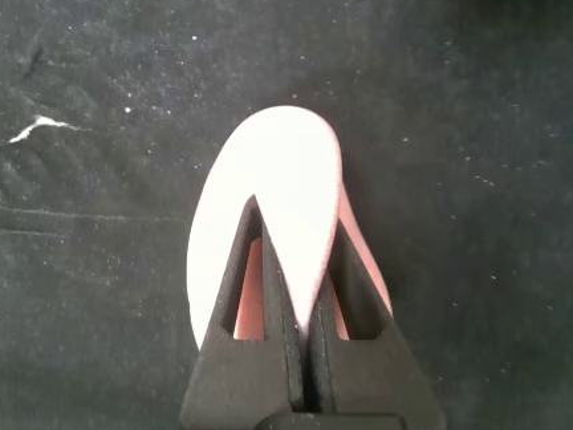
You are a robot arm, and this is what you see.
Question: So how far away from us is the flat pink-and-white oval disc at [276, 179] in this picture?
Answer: The flat pink-and-white oval disc at [276, 179] sits about 11.6 cm away.

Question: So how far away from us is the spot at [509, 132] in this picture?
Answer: The spot at [509, 132] sits about 13.9 cm away.

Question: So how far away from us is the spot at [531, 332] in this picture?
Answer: The spot at [531, 332] sits about 15.7 cm away.

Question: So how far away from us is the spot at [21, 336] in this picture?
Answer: The spot at [21, 336] sits about 15.7 cm away.

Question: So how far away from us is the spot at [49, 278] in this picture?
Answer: The spot at [49, 278] sits about 15.1 cm away.

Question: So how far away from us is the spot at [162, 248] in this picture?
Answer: The spot at [162, 248] sits about 14.9 cm away.

